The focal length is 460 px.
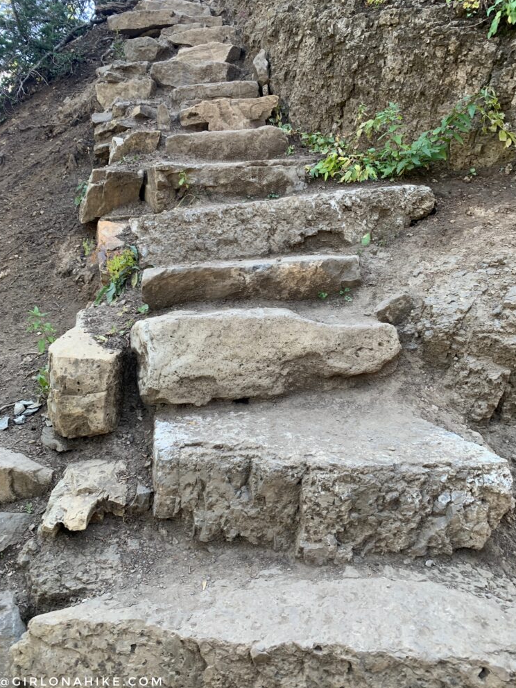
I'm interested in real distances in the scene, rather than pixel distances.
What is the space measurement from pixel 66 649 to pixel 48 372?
4.46 feet

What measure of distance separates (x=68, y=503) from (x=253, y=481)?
805 mm

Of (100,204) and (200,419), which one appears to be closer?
(200,419)

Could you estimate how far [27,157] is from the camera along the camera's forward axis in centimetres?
515

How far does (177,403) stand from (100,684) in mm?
1101

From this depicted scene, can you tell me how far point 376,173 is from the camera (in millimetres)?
3378

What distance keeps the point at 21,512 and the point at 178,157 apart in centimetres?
314

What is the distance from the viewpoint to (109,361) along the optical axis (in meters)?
2.26

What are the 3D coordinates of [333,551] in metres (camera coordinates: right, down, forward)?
(0.30, 0.81, 1.82)

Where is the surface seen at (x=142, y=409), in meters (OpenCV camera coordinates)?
(-0.59, 0.34, 2.37)

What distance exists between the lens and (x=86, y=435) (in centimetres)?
225

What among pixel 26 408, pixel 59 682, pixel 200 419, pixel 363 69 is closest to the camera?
pixel 59 682

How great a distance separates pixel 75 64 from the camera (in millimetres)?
6282

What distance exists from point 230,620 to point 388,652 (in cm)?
53

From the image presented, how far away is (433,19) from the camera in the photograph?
125 inches

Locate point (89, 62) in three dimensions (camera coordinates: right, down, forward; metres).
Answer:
(-2.31, -3.87, 6.33)

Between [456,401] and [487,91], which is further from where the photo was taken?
[487,91]

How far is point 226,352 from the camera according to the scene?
2.26 meters

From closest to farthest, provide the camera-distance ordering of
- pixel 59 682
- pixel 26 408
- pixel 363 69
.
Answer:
pixel 59 682
pixel 26 408
pixel 363 69

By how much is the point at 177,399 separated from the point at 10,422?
3.25ft

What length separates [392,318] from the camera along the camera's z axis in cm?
250

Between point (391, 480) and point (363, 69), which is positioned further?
point (363, 69)

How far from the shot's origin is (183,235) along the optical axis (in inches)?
120
